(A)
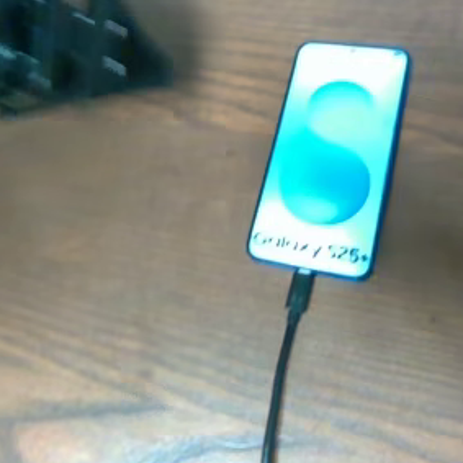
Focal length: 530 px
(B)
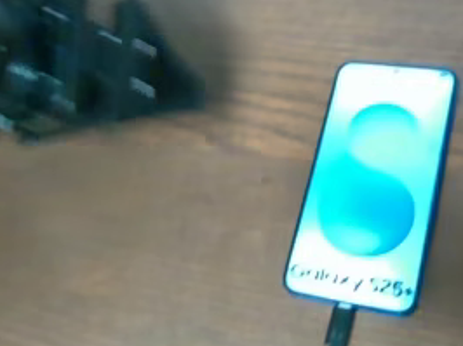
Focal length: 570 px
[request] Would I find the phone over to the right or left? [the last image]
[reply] right
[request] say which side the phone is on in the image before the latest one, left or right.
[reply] right
